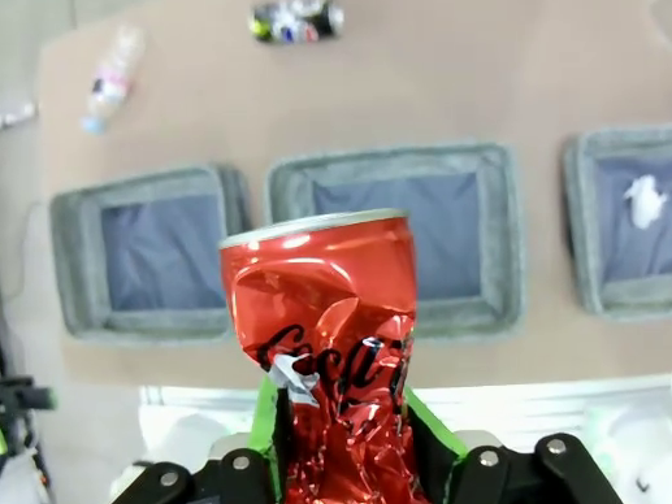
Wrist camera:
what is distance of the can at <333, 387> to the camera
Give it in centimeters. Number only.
11.9
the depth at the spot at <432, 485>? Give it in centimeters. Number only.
11.4
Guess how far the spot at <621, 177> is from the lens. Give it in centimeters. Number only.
52.4
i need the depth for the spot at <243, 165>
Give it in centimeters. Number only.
62.4
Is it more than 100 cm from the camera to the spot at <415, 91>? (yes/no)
No.
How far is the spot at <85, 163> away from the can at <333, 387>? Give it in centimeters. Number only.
70.4
